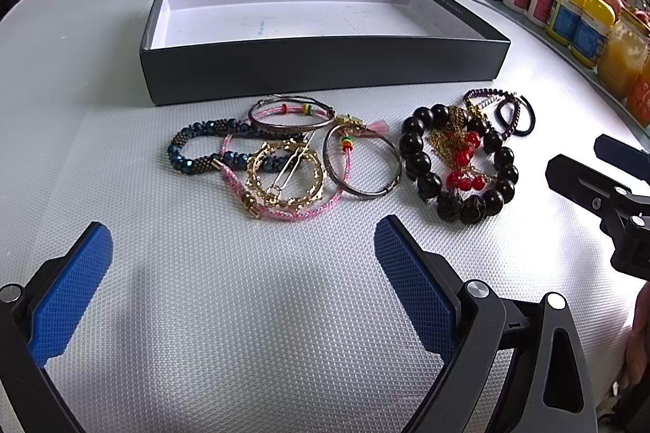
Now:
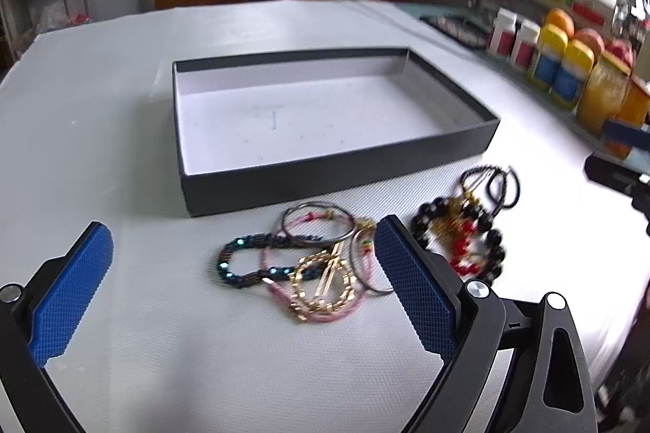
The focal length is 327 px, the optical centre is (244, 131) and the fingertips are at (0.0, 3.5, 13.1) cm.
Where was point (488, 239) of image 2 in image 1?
[497, 160]
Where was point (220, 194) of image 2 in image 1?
[185, 77]
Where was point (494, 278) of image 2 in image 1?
[504, 202]
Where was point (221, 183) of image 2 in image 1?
[184, 61]
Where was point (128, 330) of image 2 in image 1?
[62, 216]
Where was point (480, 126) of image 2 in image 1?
[487, 42]
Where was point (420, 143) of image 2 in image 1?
[415, 44]
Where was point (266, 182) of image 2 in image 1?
[236, 67]
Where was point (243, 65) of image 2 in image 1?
out of view
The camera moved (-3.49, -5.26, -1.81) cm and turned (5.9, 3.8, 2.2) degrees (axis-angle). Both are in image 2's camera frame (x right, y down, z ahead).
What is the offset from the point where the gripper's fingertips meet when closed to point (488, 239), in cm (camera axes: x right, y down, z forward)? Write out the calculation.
Match in image 1: (497, 160)
Lens distortion: too large to triangulate
Depth by eye ≈ 18.1 cm
Right of the camera ≈ 18.0 cm
Down from the camera ≈ 7.9 cm
From the fingertips = (right, down, depth) - fingertips = (18.0, 7.9, 18.1) - (0.0, 3.5, 13.1) = (18.0, 4.4, 5.0) cm
Between the fingers? no
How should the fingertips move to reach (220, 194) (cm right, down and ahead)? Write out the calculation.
Match in image 1: (185, 77)
Lens distortion: small
Corrected for the turn = (185, 77) rotated by (-5.9, -3.8, -2.2) degrees = (162, 113)
Shift in y = 113 - 194 = -81 px
Pixels from centre = 113 - 131 = -18 px
Depth = (focal length × move down - pixels from centre × move ahead) / shift = (327 × (-5.26) - (-18) × (-1.81)) / (-81) = (-1720.02 - 32.58) / (-81) = -1752.6 / (-81) = 21.6 cm
Right of the camera = (x - centre x) × depth / focal length = (220 - 244) × 21.6 / 327 = -1.6 cm
Down from the camera = (y - centre y) × depth / focal length = (194 - 131) × 21.6 / 327 = 4.2 cm
From the fingertips = (right, down, depth) - fingertips = (-1.6, 4.2, 21.6) - (0.0, 3.5, 13.1) = (-1.6, 0.7, 8.5) cm
Between the fingers? no
